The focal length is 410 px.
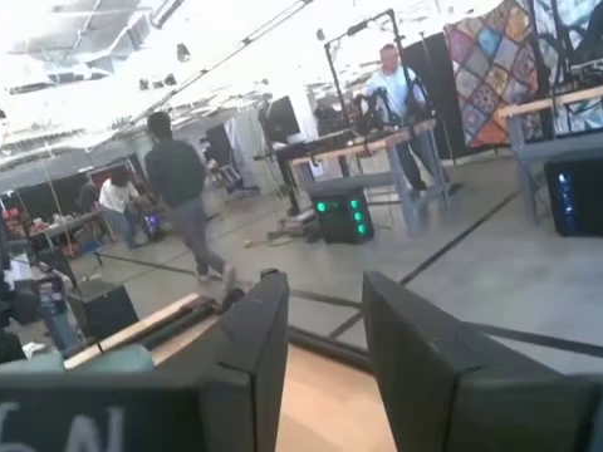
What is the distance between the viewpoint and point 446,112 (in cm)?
364.8

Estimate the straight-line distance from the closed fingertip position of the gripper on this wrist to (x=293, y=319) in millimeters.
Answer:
2563

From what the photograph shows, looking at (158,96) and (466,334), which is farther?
(158,96)

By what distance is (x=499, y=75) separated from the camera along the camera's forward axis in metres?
3.25

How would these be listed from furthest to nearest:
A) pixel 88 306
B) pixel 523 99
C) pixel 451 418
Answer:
1. pixel 523 99
2. pixel 88 306
3. pixel 451 418

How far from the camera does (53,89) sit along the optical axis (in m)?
4.02

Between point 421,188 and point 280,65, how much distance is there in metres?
1.96

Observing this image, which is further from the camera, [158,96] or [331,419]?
[158,96]

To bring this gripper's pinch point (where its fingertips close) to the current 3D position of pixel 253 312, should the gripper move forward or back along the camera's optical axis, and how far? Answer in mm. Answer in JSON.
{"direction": "back", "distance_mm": 31}

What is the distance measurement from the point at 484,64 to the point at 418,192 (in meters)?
1.14

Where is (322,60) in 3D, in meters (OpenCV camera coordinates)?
(0.199, -1.615, 3.982)

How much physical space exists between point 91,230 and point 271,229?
192.5cm

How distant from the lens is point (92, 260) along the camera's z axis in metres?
4.27

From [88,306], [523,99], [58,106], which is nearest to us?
[88,306]

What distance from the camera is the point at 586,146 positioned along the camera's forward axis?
265.4cm

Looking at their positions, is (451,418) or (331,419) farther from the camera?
(331,419)

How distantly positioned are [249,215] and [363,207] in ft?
4.96

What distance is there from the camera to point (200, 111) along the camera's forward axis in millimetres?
4682

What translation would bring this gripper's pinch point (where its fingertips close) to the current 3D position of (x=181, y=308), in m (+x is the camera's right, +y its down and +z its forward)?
(-0.264, 0.157, 0.752)

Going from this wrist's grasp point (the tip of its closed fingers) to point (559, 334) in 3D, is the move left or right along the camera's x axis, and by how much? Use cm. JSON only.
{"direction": "right", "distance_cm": 111.0}

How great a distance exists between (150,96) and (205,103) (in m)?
0.61

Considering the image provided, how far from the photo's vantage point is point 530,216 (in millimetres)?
3099

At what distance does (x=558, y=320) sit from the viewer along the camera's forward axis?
6.136ft

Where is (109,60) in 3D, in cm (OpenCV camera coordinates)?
(-202.7, -174.6, 421.2)

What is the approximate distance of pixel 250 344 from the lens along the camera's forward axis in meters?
0.07

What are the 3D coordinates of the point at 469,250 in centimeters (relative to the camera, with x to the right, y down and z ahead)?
(115.0, 16.8, 283.1)

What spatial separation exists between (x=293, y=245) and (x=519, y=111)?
88.21 inches
